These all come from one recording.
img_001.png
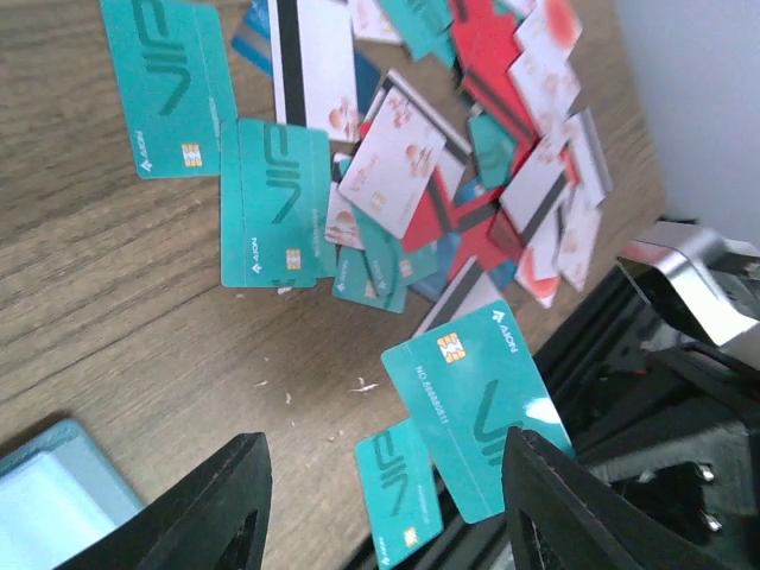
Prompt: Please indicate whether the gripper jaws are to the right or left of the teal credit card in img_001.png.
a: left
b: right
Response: b

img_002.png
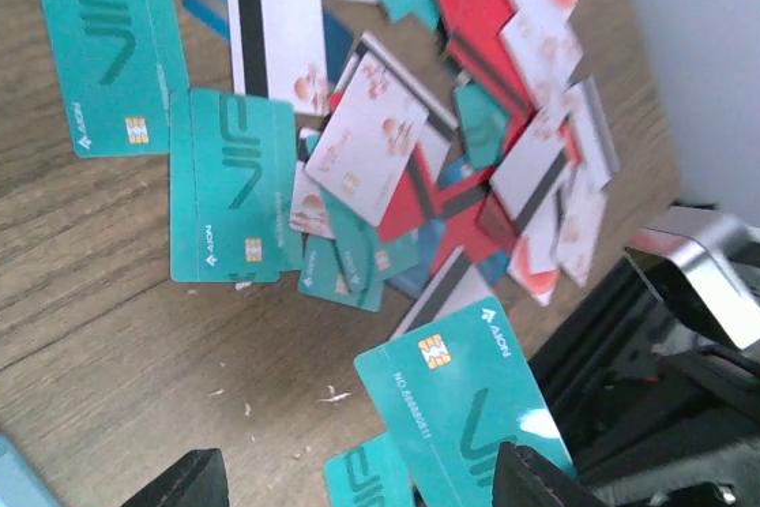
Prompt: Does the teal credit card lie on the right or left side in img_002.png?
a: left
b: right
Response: a

